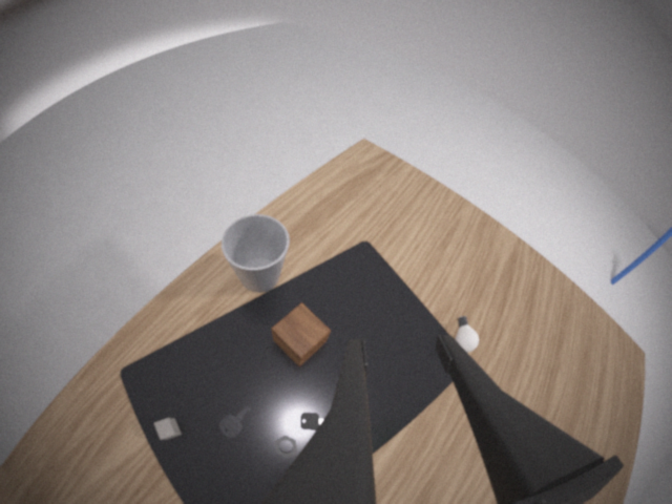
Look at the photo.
Question: Give me the range from the camera to the key at <310, 421>. Give it in cm.
Answer: 31.9

Question: Quick one: depth of the cube at <300, 334> (cm)?
Answer: 33.7

Question: How far away does the surface at <412, 447> sit from the point where this was shot (cm)?
Answer: 31.6

Question: Does the bulb at <466, 335> lie farther from the camera than the nut at <282, 453>? (yes/no)
Answer: yes

Question: Tell me the distance between the camera and the cup at <256, 250>. Give it in cm.
Answer: 43.1

